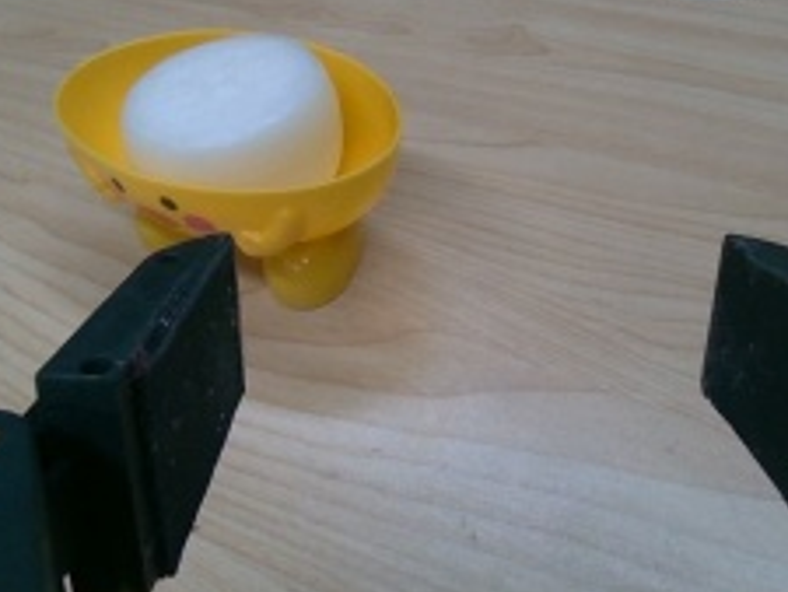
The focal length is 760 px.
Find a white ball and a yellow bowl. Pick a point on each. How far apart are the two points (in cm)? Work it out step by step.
White ball: pixel (229, 110), depth ≈ 21.8 cm
Yellow bowl: pixel (292, 225), depth ≈ 21.2 cm
Offset across the image ≈ 3.8 cm
Depth offset = 21.8 - 21.2 = 0.6 cm
Straight-line distance = sqrt(offset across the image^2 + depth offset^2) = sqrt(3.8^2 + 0.6^2) = 3.8 cm
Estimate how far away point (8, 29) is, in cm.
41.2
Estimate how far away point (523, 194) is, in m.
0.274
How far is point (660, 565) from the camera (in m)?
0.180
